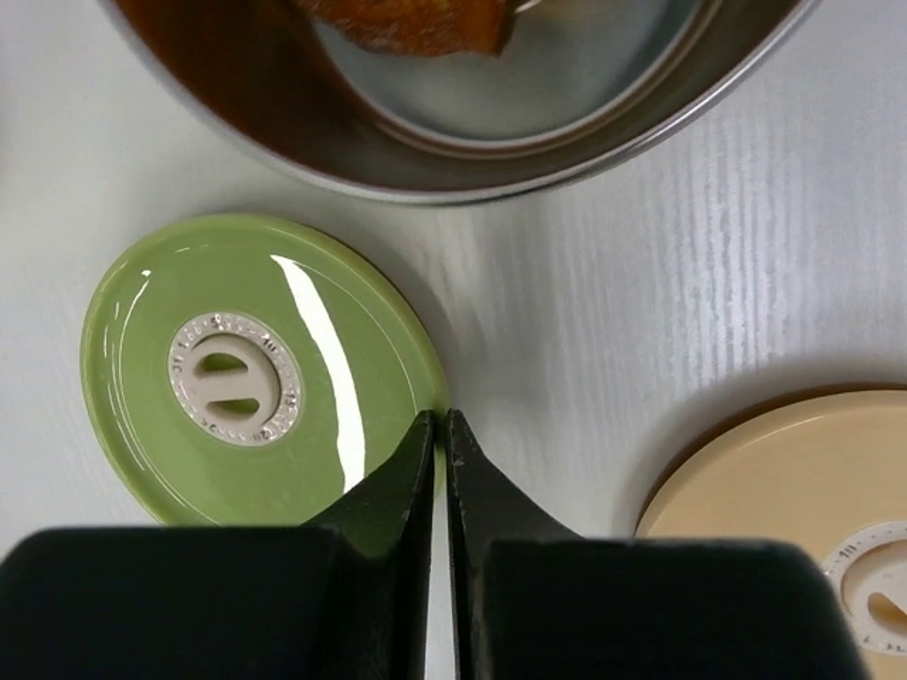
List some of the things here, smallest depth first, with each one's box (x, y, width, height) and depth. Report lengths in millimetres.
1. metal bowl: [108, 0, 710, 204]; 127 mm
2. beige round lid: [638, 391, 269, 289]; 136 mm
3. green round lid: [81, 215, 367, 309]; 166 mm

